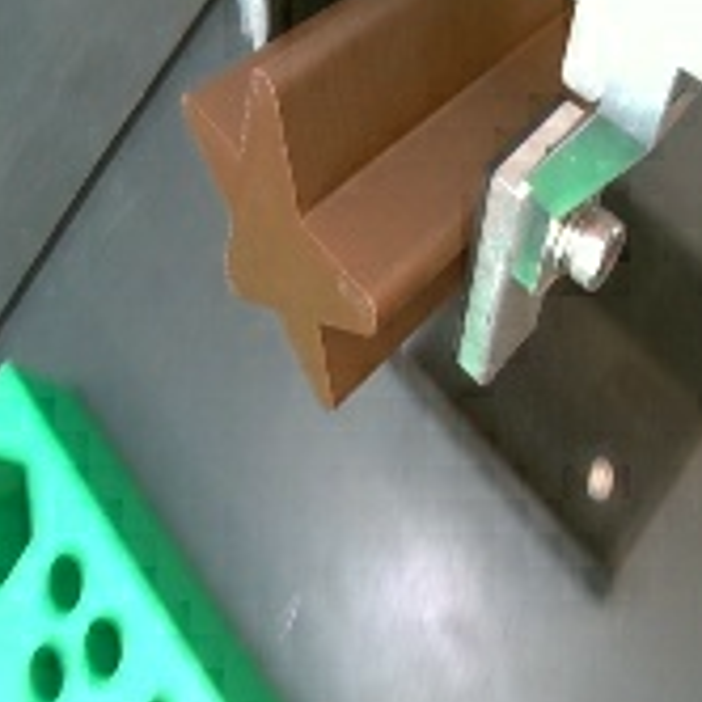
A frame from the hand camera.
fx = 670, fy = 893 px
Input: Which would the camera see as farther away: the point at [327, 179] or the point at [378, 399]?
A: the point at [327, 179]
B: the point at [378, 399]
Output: B
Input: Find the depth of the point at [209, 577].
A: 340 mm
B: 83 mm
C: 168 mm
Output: A
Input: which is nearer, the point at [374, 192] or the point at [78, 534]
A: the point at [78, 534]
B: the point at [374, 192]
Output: B
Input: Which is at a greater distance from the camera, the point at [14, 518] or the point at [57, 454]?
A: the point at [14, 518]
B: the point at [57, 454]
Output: A
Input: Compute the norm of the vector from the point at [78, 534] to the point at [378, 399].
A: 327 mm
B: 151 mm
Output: B
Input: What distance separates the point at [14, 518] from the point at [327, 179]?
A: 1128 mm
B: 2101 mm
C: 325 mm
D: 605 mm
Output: C
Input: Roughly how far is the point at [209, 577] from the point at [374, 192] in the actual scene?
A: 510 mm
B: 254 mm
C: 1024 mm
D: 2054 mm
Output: B
